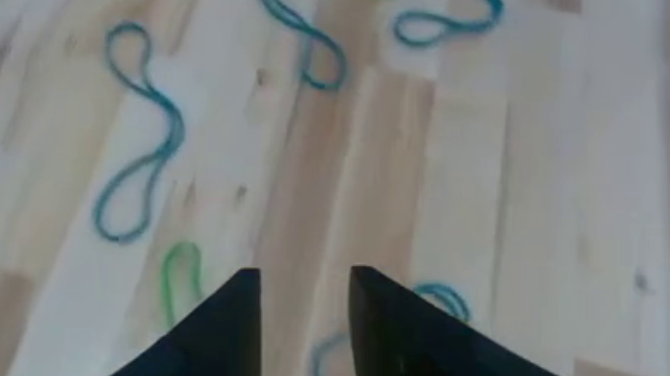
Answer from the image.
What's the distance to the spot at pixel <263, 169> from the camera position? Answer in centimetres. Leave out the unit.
30.4

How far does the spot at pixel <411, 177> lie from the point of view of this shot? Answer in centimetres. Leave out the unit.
31.7

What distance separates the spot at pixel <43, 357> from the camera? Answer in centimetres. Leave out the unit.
24.4

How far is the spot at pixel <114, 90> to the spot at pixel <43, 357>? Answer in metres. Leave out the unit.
0.152

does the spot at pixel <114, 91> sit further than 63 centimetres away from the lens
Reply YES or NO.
NO

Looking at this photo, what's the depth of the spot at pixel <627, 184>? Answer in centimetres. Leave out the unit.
33.8

